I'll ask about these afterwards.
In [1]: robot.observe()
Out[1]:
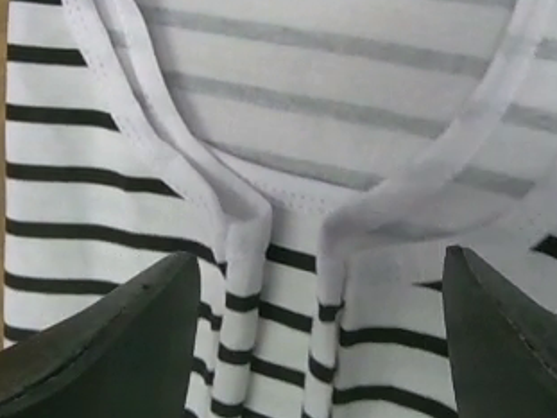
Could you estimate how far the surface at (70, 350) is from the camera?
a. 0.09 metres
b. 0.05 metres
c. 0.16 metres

a

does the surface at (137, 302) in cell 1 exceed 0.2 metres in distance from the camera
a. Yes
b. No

b

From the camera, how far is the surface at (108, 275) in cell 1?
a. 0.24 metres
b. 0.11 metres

a

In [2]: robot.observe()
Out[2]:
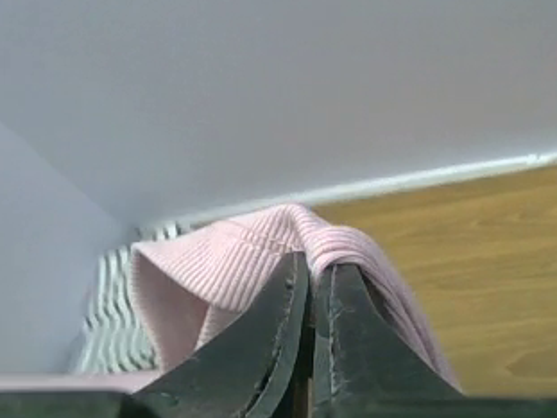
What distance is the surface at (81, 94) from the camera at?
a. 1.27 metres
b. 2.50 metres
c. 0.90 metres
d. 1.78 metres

c

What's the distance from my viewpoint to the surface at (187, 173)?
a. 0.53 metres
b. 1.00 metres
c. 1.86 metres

b

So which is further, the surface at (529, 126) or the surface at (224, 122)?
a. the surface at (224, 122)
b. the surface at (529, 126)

a

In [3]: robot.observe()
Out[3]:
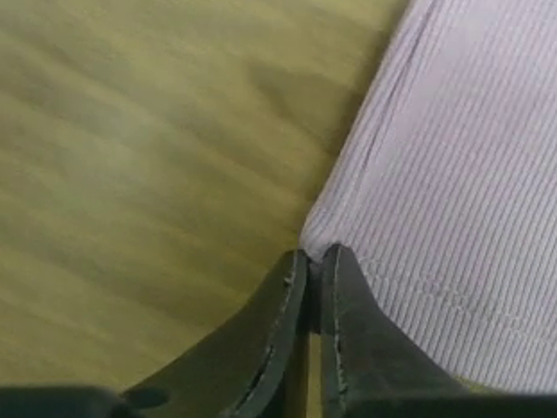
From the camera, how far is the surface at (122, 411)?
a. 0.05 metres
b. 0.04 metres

b

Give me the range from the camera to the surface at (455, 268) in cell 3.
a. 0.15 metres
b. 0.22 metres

a

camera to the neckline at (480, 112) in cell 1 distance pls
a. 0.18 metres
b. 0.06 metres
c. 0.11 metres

a

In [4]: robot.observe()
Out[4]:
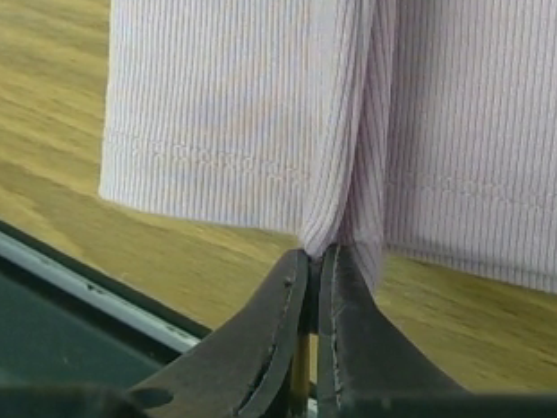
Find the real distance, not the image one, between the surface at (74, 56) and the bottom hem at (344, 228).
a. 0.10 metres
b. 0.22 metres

a

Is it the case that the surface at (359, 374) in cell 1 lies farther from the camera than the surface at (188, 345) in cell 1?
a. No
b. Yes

b

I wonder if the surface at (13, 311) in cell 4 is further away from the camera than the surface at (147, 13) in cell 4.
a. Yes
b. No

a

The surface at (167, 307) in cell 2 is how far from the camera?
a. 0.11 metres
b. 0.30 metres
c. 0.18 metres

c

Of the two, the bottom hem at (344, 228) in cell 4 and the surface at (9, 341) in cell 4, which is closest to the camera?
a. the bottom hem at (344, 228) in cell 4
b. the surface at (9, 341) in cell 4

a

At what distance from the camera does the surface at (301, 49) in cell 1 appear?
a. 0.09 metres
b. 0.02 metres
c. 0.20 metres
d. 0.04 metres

c

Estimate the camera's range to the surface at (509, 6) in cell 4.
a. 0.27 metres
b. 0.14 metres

b

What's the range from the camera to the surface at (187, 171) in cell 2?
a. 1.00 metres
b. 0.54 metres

a

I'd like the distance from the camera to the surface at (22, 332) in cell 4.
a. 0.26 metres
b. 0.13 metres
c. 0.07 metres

a

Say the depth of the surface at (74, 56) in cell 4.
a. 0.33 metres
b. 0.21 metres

b

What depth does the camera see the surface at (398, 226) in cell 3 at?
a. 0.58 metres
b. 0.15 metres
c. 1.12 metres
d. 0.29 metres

b

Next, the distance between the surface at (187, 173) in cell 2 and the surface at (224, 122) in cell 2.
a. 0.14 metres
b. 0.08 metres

a

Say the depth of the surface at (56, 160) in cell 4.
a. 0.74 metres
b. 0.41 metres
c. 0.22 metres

c

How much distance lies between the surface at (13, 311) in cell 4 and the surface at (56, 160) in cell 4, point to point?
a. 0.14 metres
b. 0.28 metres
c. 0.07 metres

c

